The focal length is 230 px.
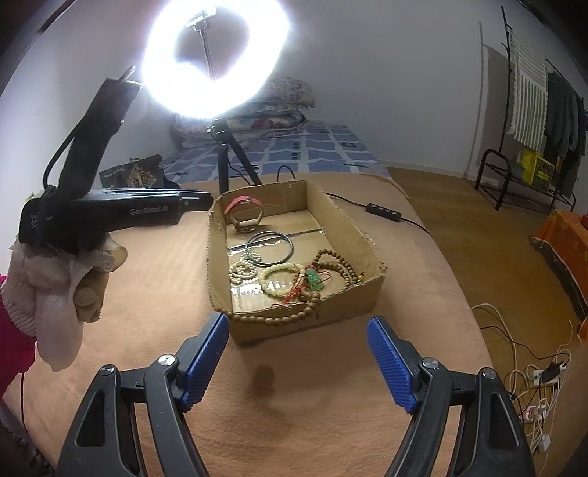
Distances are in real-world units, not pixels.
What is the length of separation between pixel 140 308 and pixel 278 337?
0.661 ft

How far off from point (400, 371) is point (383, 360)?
0.056 ft

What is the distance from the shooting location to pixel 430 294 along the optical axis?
0.858 feet

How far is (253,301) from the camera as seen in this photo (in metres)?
0.260

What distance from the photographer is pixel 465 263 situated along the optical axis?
2.516ft

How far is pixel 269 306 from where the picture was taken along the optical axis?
253 mm

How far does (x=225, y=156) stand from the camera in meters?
0.365

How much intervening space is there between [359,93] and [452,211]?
1001 mm

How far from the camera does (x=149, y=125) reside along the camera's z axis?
2.601 feet

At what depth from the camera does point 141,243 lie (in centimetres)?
37.8

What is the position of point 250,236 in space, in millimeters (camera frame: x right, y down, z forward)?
(-74, -30, 360)

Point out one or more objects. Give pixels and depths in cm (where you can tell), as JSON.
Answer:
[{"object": "thin metal bangle", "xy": [269, 248]}, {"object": "pink-strapped watch", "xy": [247, 211], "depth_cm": 39.4}, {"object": "cardboard tray", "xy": [352, 220]}, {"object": "black controller", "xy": [384, 211], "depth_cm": 40.4}, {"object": "long brown bead necklace", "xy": [330, 264]}, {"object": "black tripod", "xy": [224, 161], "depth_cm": 36.8}]

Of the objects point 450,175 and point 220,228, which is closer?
point 220,228

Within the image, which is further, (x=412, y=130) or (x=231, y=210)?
(x=412, y=130)

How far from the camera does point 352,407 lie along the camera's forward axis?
16.8 centimetres

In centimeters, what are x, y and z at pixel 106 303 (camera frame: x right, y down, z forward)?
(-30.3, 7.8, 26.0)

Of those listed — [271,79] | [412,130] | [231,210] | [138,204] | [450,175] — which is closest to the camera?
[138,204]

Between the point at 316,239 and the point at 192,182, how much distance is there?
1.558ft
